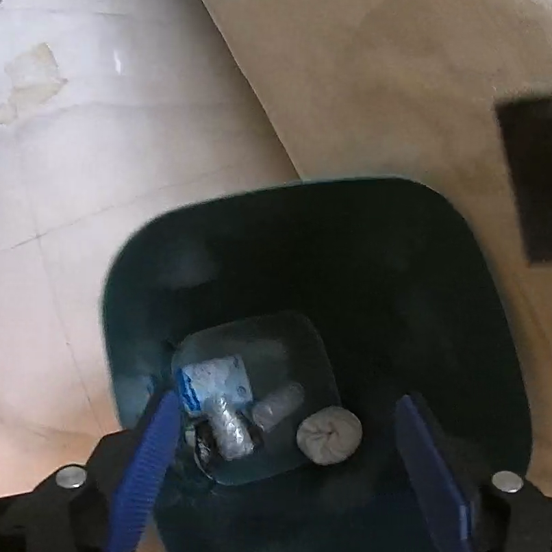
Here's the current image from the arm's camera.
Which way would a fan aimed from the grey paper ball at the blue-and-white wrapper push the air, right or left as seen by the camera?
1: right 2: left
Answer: 2
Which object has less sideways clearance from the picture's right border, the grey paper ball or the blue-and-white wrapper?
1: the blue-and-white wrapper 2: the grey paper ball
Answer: 2
